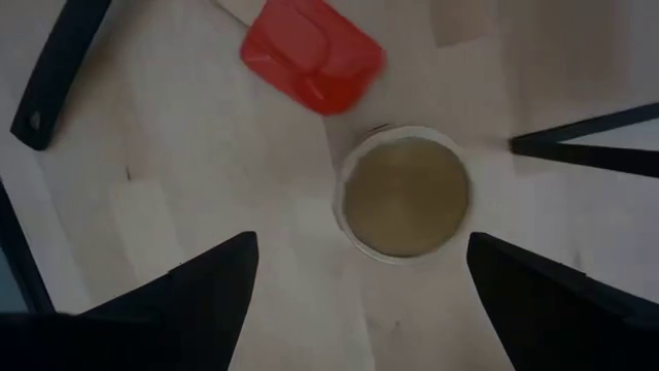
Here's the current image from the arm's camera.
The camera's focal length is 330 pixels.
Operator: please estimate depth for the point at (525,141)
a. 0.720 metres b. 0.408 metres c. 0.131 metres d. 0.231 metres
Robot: d
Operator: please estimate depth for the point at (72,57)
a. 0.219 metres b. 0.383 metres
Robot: a
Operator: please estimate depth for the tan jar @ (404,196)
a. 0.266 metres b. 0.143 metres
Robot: b
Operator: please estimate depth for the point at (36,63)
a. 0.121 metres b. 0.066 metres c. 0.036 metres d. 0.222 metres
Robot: d
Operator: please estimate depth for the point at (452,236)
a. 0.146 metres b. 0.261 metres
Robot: a
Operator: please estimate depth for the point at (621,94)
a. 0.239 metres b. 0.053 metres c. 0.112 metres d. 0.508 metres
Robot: a
